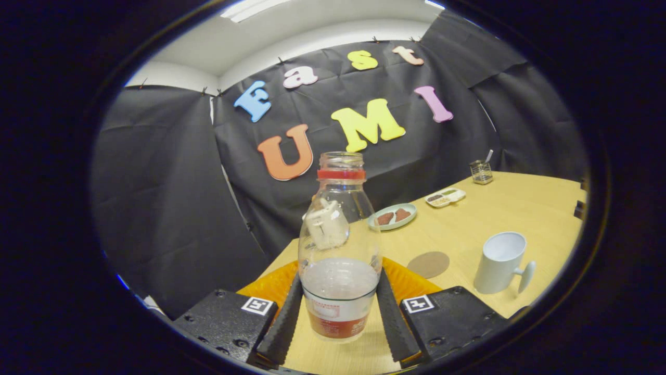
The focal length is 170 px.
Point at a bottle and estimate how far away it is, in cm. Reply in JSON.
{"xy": [338, 240], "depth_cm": 9.4}
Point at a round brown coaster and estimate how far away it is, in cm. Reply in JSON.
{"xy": [428, 264], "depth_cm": 31.6}
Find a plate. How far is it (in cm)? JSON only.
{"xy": [394, 224], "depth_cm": 55.7}
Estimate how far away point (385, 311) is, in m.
0.073
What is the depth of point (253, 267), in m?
0.838
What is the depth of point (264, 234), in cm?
97.0
